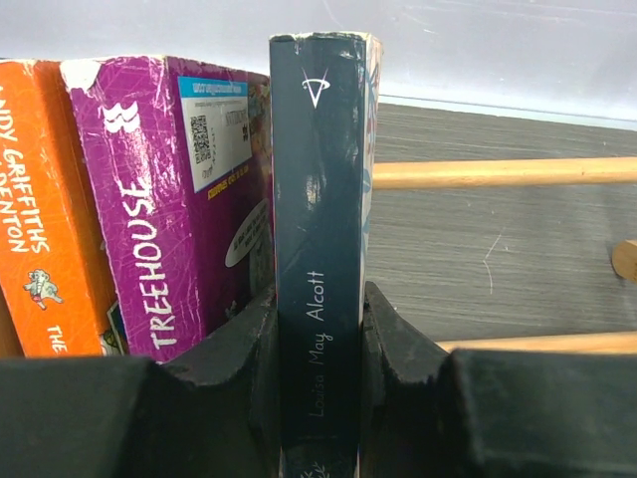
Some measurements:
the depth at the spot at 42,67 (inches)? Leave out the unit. 3.7
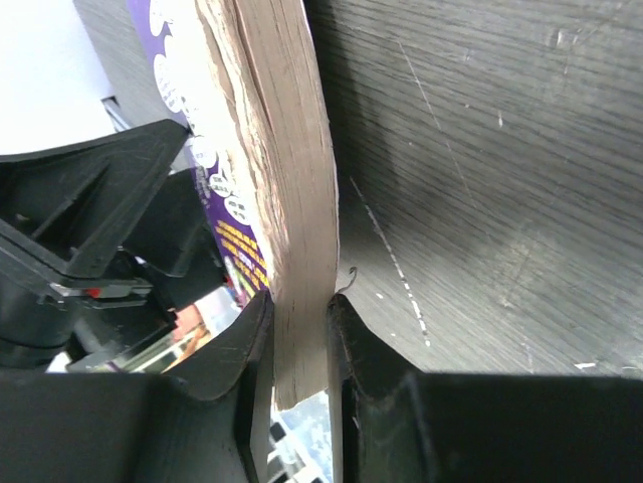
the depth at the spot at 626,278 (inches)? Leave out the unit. 3.9
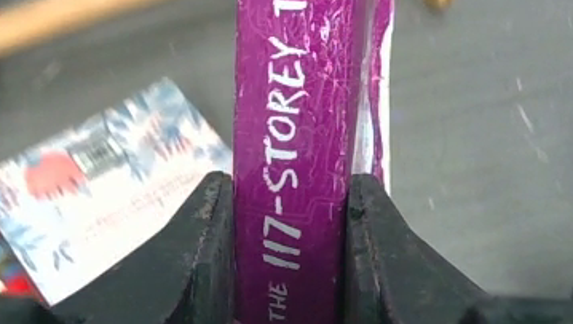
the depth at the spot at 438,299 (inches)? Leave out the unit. 3.2
